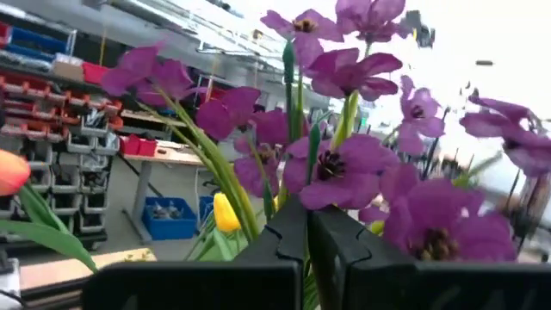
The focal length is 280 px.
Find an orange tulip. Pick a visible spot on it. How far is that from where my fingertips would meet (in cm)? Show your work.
Where the fingertips would meet: pixel (303, 204), depth: about 10.9 cm
Orange tulip: pixel (14, 164), depth: about 22.4 cm
Ahead = object depth - fingertip depth = 22.4 - 10.9 = 11.5 cm
Right of the fingertips: about -22.4 cm
Down from the fingertips: about -1.2 cm
Total distance = sqrt(ahead^2 + right^2 + down^2) = sqrt(11.5^2 + (-22.4)^2 + (-1.2)^2) = 25.2 cm
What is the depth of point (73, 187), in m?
1.913
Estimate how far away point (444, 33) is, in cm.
361.0
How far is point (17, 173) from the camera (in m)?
0.224
